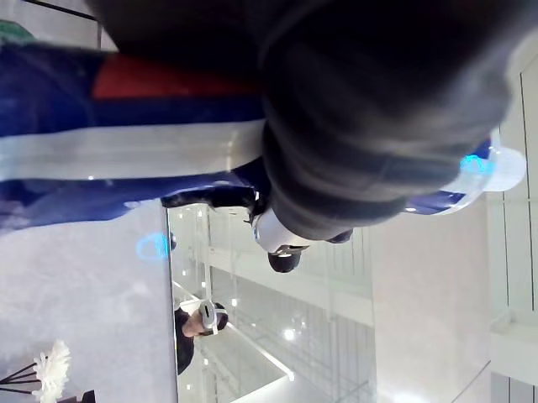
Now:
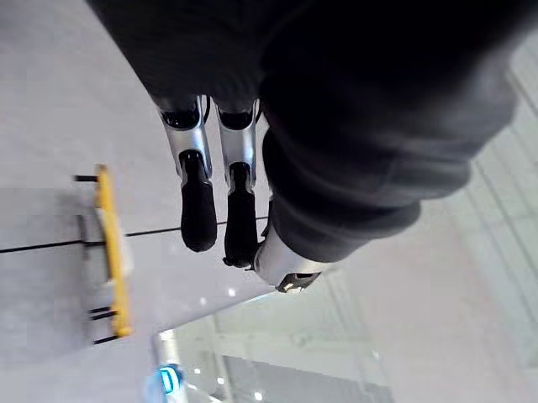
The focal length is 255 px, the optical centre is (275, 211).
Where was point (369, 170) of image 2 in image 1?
on the gripper
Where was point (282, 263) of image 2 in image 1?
moved
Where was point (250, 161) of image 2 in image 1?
moved
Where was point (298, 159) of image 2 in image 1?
on the gripper
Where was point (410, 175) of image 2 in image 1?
on the gripper
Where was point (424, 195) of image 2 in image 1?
on the gripper
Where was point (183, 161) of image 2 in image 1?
moved
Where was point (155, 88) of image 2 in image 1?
on the gripper
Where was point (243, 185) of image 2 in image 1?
moved
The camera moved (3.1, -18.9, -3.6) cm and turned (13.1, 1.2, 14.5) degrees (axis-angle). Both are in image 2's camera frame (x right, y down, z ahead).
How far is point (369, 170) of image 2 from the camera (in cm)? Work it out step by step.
Same point in image 1: it moves with the camera, so can't triangulate
Estimated depth ≈ 7.3 cm
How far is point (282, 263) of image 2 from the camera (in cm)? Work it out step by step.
Same point in image 1: it moved, so can't triangulate
Estimated depth ≈ 14.1 cm
